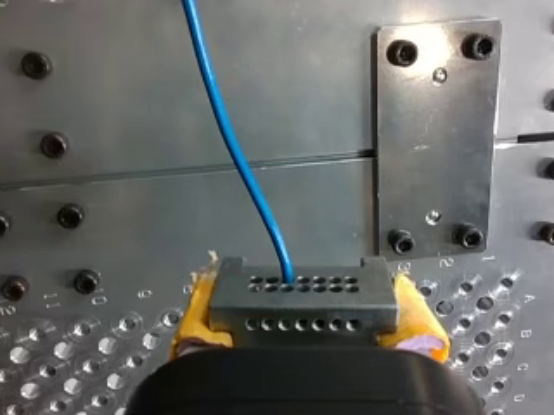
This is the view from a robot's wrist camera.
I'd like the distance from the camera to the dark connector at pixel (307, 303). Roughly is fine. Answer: 4 inches
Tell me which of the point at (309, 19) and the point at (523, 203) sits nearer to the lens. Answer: the point at (309, 19)
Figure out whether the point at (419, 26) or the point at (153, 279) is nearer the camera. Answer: the point at (419, 26)
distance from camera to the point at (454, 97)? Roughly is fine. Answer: 8 inches
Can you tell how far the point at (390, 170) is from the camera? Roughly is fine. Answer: 9 inches
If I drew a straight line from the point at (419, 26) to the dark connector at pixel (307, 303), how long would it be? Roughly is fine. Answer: 5 inches
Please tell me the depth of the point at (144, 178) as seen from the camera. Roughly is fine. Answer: 9 inches
